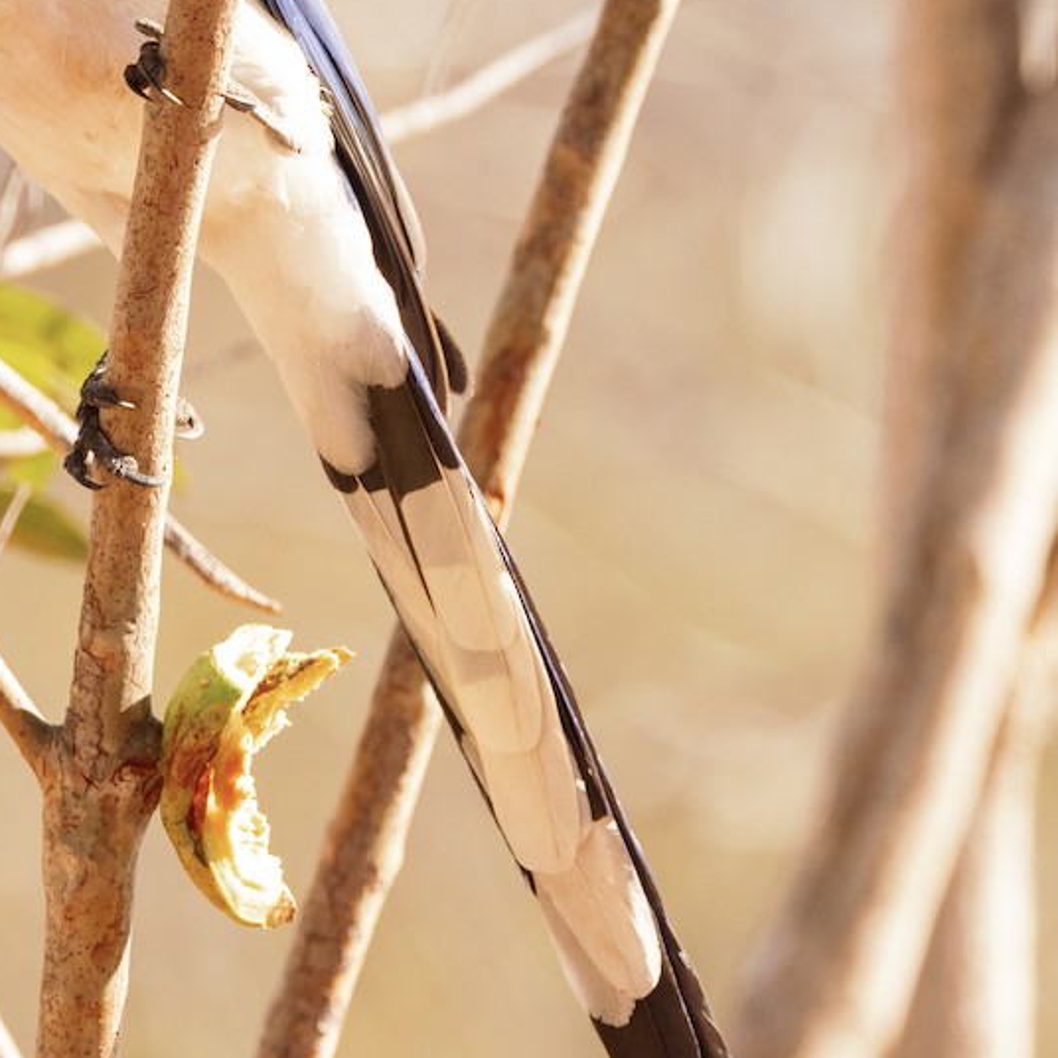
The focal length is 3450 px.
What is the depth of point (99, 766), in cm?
78.8
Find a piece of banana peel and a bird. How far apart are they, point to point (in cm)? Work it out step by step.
Piece of banana peel: pixel (224, 766), depth ≈ 78.3 cm
Bird: pixel (362, 368), depth ≈ 103.6 cm
Gap in the image plane ≈ 11.6 cm
Depth gap = 103.6 − 78.3 = 25.3 cm
Straight-line distance = √(gap in the image plane² + depth gap²) = √(11.6² + 25.3²) = 27.8 cm
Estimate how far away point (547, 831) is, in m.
0.936
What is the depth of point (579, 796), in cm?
93.6
